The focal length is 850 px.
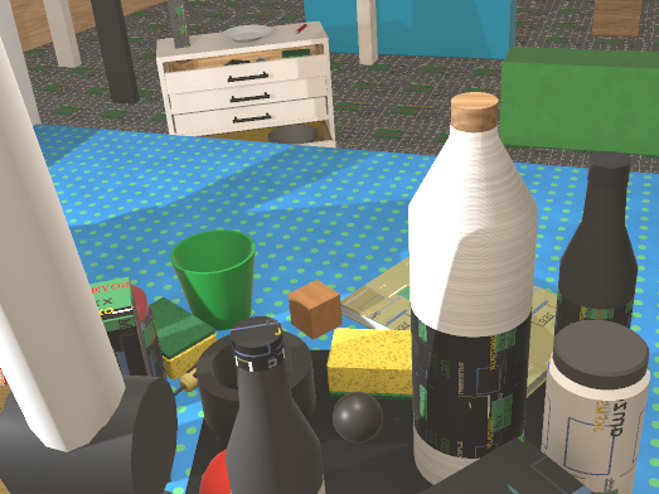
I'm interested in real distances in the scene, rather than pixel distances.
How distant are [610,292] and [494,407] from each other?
0.135 meters

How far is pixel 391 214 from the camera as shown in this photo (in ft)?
3.515

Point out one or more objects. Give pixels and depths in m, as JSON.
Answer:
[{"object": "bottle", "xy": [470, 294], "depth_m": 0.574}, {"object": "jar", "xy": [597, 410], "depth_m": 0.564}, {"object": "cup", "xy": [217, 289], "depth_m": 0.846}, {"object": "block", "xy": [315, 309], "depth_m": 0.844}]

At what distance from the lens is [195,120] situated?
2639 mm

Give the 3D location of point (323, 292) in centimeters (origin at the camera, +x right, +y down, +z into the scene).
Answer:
(-0.6, 4.6, 86.2)

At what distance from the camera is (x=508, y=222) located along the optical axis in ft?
1.817

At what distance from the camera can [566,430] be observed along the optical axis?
0.586 meters

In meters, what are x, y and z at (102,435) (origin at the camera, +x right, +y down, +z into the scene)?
(-0.138, 0.115, 0.518)

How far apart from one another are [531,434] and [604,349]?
0.581 feet

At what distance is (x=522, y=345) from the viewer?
61.4cm

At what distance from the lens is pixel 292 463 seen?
1.665ft

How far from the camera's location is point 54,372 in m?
0.479

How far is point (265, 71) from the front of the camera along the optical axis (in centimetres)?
249.9

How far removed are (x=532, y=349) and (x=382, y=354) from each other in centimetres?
14.5
